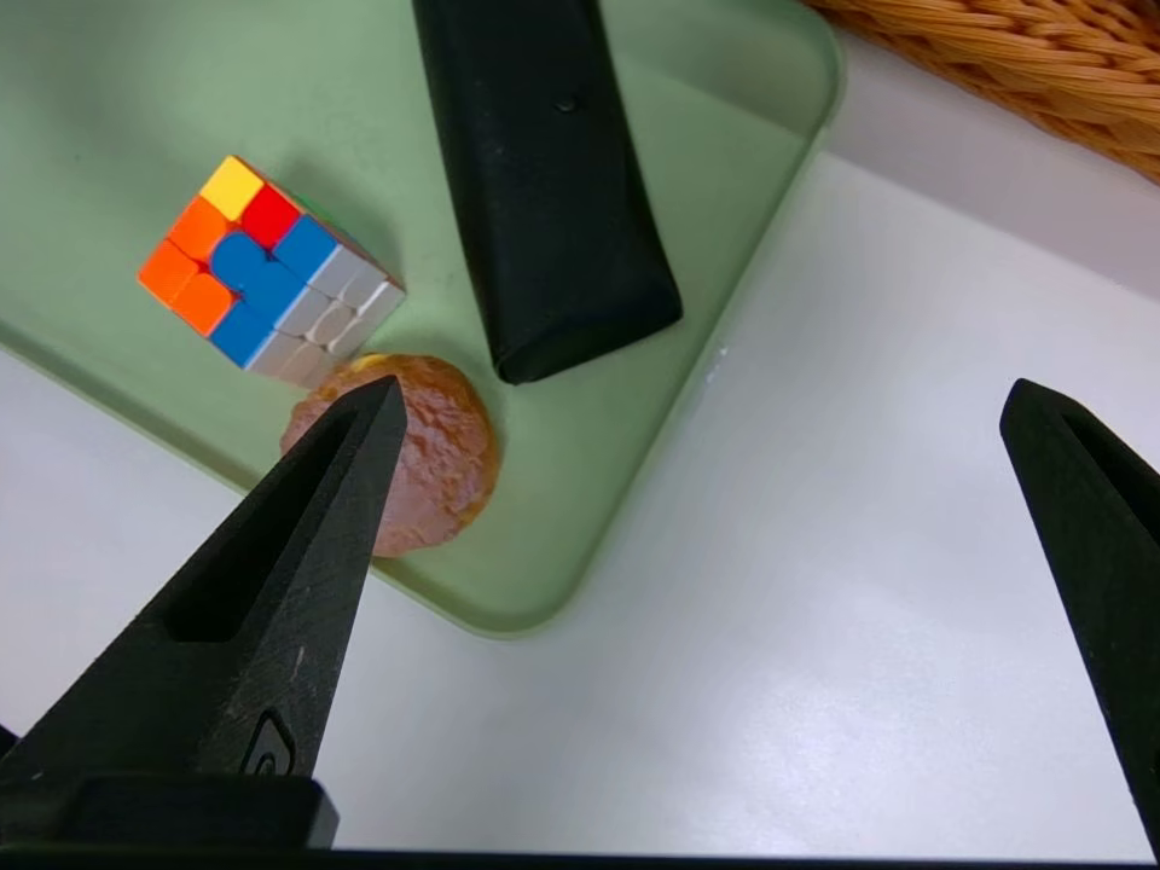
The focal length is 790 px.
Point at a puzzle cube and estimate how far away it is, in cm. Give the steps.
Position in the image: (270, 282)
Endpoints: (217, 349), (322, 218)
Apparent size = √((322 − 217)² + (349 − 218)²) = 168 px
True size ≈ 5.8 cm
Depth = focal length × true size ÷ apparent size = 790 × 5.8 ÷ 168 = 27.3 cm
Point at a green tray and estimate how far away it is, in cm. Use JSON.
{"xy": [61, 122], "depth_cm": 34.6}
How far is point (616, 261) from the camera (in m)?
0.28
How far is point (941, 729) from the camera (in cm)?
28.1
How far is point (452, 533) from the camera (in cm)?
28.8
